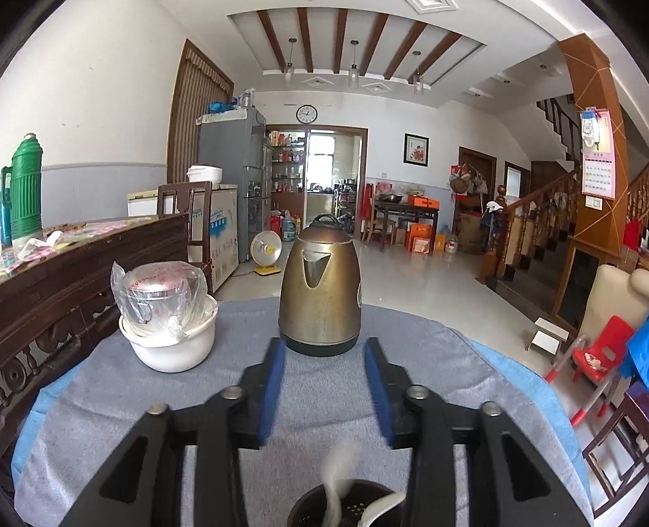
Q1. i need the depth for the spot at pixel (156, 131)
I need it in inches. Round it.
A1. 65 in

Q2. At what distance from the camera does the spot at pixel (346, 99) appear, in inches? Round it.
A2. 149 in

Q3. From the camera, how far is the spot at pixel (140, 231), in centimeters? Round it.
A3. 52 cm

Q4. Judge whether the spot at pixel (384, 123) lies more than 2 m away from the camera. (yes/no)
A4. yes

